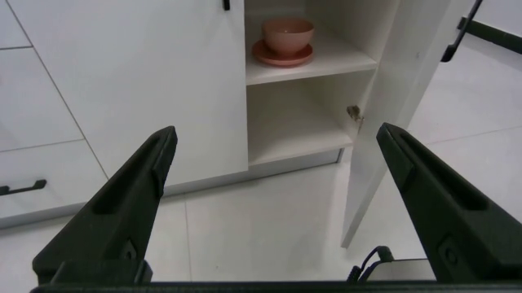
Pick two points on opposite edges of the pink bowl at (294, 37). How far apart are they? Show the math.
Physical size ≈ 12.3 cm
Edge pixels: (264, 37), (311, 37)
Size in the image = 311 − 264 = 47 px
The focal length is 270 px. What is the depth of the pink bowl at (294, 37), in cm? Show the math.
Depth = focal length × physical size / size in the image = 270 × 12.3 / 47 = 70.7 cm
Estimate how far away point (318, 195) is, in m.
0.871
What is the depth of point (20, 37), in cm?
46.0
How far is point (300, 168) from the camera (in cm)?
94.5
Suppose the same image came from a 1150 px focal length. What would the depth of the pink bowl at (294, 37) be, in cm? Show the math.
Depth = focal length × physical size / size in the image = 1150 × 12.3 / 47 = 301.0 cm
